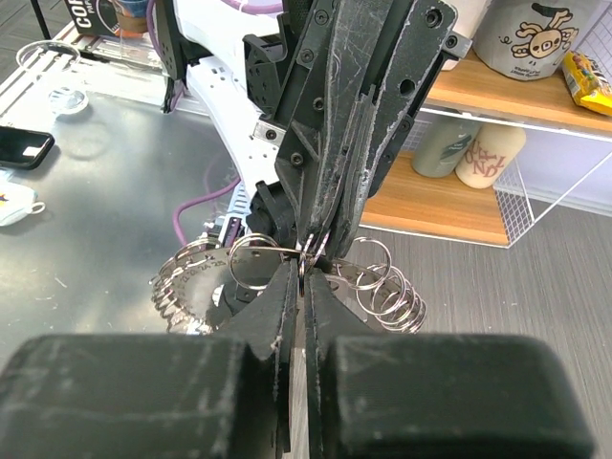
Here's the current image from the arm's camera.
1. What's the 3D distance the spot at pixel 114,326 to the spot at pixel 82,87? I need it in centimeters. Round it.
It's about 48 cm.
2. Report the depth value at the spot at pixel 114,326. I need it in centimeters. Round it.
47 cm from the camera.
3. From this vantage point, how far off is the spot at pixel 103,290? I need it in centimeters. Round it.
49 cm, roughly.
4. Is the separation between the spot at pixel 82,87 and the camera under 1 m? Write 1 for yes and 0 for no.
1
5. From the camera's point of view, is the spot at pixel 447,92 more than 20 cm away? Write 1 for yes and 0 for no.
1
